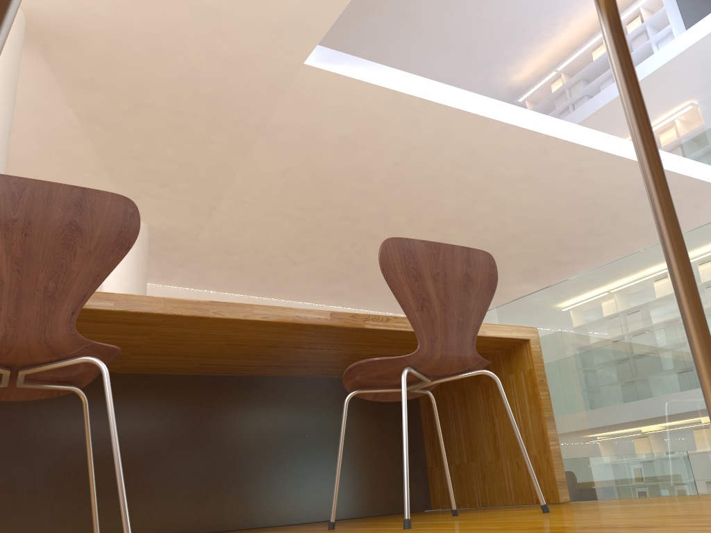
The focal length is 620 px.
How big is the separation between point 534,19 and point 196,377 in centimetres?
945

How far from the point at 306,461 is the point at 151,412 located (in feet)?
2.06

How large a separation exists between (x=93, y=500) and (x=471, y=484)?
1.53 m

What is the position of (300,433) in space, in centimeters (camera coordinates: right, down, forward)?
(-22, 66, 245)

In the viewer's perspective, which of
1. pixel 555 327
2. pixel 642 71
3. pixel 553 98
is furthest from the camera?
pixel 553 98

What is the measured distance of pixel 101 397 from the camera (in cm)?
214

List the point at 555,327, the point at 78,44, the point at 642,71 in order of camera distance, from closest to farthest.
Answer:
the point at 555,327
the point at 78,44
the point at 642,71

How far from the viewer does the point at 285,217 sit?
6.72 meters

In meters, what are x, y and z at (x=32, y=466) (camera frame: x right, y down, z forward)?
(-1.03, 0.64, 1.97)

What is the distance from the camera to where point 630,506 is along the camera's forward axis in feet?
4.83

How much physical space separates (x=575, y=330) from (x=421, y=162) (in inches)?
152

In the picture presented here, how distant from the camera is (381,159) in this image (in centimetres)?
581

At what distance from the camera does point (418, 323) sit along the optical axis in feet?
5.09

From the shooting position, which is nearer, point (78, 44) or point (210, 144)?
point (78, 44)

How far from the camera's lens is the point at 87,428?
4.51 ft

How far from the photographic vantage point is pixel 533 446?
2.16 meters

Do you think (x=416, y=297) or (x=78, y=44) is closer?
(x=416, y=297)

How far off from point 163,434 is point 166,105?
3.34 meters

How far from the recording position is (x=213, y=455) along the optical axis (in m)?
2.25

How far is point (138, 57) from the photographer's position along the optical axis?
434 centimetres

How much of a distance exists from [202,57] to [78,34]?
809 millimetres

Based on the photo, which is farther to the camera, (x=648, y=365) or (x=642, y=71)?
(x=642, y=71)

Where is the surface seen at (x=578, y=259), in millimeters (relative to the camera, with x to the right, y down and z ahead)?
(2926, -86, 8072)
